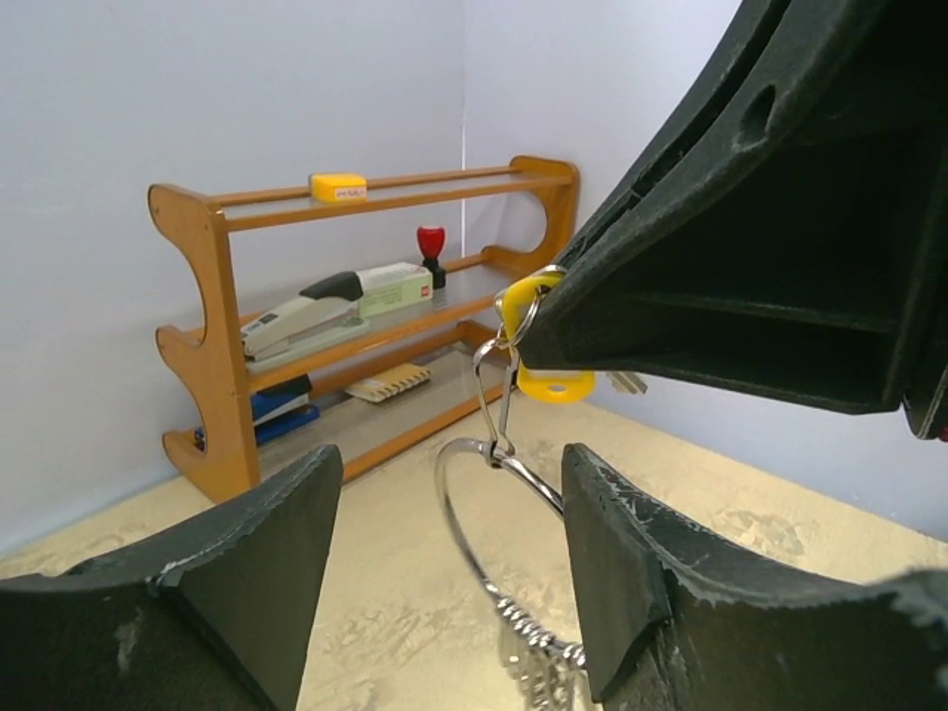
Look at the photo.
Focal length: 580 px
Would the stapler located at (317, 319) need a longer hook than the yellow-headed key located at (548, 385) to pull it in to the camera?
yes

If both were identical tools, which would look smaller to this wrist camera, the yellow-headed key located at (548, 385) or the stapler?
the stapler

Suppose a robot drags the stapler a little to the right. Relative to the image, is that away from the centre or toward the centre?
toward the centre

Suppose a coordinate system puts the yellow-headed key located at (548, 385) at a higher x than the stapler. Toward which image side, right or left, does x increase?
right

